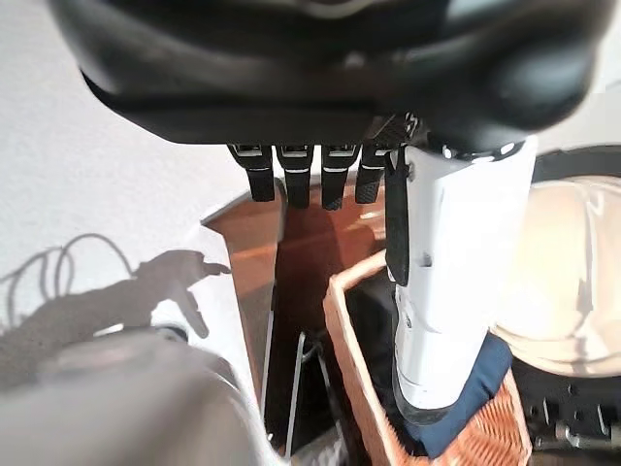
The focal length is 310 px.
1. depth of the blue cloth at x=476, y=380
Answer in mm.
393 mm
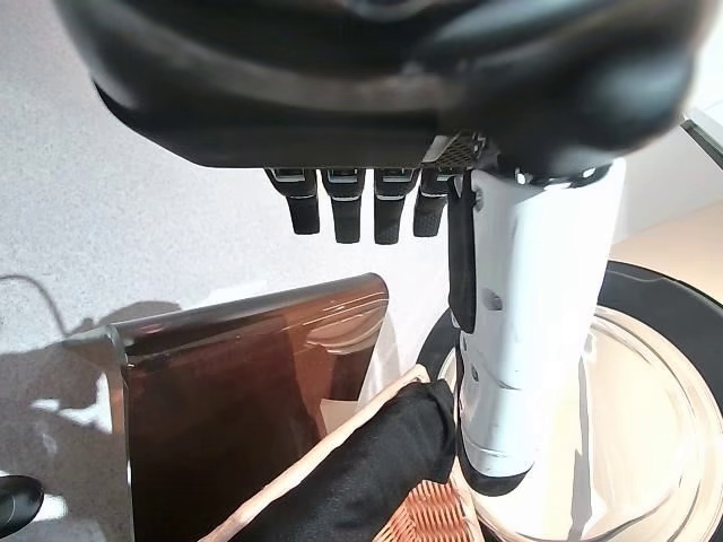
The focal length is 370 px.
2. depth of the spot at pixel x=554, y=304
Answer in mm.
80 mm
